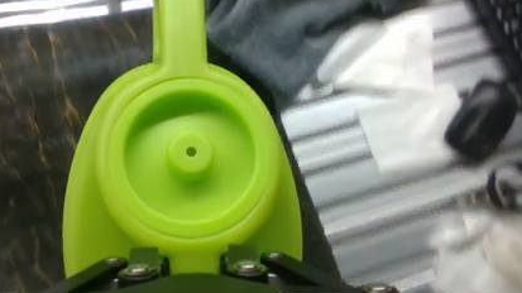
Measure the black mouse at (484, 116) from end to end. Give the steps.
Real span ≈ 9.8 cm
Edges: (461, 153), (505, 85)
Apparent span = √((505 − 461)² + (153 − 85)²) = 81 px
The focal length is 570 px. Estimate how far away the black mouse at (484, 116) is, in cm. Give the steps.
Distance from the camera = focal length × real span / apparent span = 570 × 9.8 / 81 = 69.0 cm
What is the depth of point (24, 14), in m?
0.633
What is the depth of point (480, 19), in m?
0.723
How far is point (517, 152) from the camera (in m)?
0.675
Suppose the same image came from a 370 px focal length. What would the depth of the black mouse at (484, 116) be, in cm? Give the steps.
Distance from the camera = focal length × real span / apparent span = 370 × 9.8 / 81 = 44.8 cm
